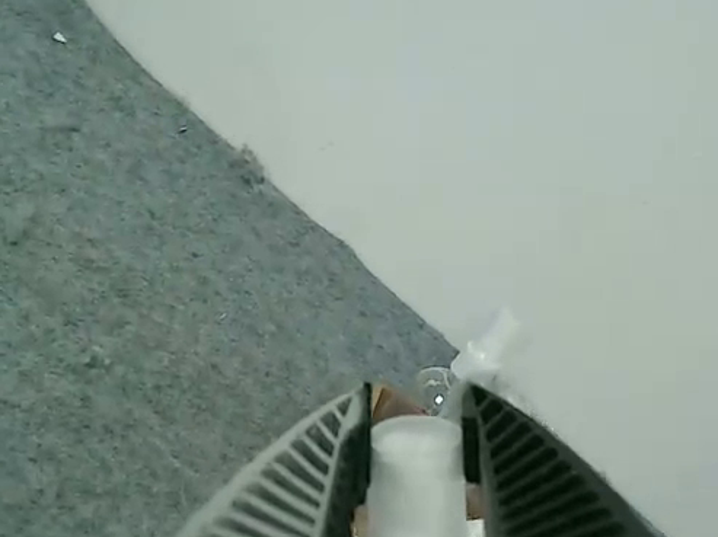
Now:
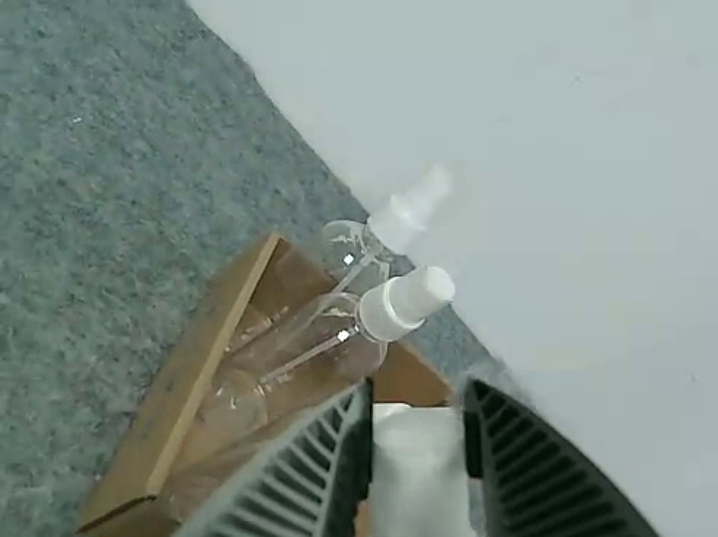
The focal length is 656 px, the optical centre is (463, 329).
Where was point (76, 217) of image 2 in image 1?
[225, 392]
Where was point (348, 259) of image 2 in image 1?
[439, 400]
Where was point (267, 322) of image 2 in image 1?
hidden
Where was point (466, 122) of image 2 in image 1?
[536, 263]
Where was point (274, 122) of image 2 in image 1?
[373, 289]
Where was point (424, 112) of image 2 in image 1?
[499, 259]
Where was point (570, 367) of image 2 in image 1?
[672, 474]
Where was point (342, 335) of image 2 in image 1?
hidden
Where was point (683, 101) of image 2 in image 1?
out of view
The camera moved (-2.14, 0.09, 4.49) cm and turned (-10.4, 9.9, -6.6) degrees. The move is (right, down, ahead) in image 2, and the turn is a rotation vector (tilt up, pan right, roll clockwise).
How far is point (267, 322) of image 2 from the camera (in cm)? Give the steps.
Same point in image 1: hidden, so can't triangulate
Estimated depth ≈ 32.9 cm
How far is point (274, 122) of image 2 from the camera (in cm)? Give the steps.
Same point in image 1: (373, 289)
Lens distortion: small
Without the rotation = (373, 289) rotated by (10.4, -9.9, 6.6) degrees = (262, 145)
Parallax in y = 145 - 122 = 23 px
Pixels from centre = 145 - 329 = -184 px
Depth = (focal length * move down - pixels from centre * move ahead) / parallax = (656 * 0.09 - (-184) * 4.49) / 23 = (59.04 - (-826.16)) / 23 = 885.2 / 23 = 38.5 cm
